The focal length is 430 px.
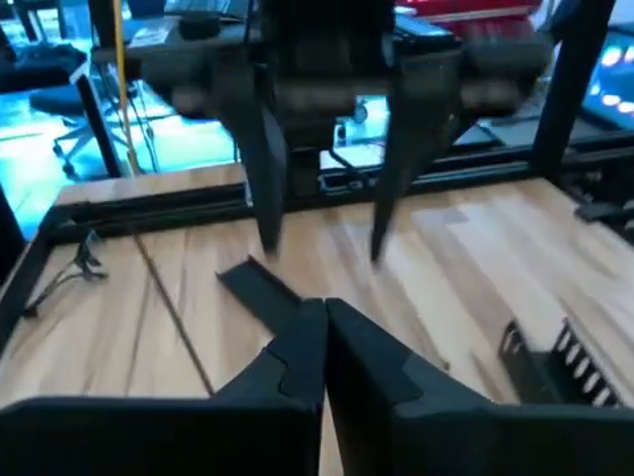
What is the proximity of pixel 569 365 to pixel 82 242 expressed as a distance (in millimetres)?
565

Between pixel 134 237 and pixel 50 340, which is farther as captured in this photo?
pixel 134 237

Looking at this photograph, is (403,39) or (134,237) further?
(134,237)

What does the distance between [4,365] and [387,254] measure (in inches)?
17.11

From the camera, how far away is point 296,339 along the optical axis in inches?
3.04

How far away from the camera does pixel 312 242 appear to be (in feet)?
1.814

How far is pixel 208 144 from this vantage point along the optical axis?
254.6 centimetres

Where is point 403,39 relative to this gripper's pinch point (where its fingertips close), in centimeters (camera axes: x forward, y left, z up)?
(8.1, -3.6, 10.7)

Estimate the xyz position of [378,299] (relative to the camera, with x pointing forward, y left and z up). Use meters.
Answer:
(0.470, -0.065, -0.067)

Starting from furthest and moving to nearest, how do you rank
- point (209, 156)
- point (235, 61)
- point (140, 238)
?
point (209, 156), point (140, 238), point (235, 61)

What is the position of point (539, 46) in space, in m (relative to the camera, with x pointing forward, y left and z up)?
(0.173, -0.086, 0.074)

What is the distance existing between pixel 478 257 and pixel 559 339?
0.452 feet

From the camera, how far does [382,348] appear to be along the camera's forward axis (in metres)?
0.075

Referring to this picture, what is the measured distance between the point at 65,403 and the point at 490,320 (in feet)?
1.504

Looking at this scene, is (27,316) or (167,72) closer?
(167,72)

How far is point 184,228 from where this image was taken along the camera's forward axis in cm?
58.9

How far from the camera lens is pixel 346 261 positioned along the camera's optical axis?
1.711 feet

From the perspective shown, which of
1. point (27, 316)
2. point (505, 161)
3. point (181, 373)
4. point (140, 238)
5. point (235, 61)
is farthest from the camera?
point (505, 161)

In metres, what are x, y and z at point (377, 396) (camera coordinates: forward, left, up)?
(0.062, -0.009, -0.023)

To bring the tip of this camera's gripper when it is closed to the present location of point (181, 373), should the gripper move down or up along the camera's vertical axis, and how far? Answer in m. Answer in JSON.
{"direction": "down", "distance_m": 0.110}

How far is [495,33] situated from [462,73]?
0.021 m

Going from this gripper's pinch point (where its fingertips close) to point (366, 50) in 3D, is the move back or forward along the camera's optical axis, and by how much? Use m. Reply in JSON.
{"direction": "forward", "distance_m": 0.086}

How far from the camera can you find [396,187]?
0.192 meters

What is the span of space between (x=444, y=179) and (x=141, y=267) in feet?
1.437

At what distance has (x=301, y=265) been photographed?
0.521 meters

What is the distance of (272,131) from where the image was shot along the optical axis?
0.679 feet

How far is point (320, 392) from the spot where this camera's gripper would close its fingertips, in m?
0.047
